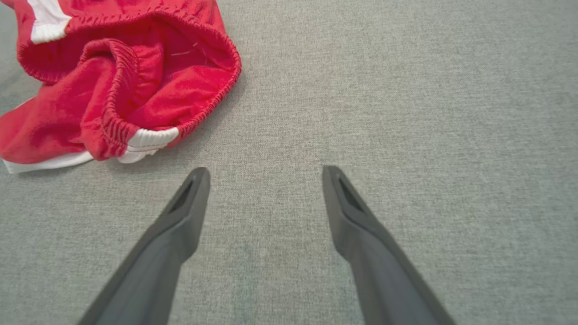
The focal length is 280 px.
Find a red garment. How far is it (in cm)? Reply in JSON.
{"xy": [126, 47], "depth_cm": 17.7}
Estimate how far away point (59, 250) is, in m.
0.168
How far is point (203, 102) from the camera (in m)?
0.189
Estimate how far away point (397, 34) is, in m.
0.210
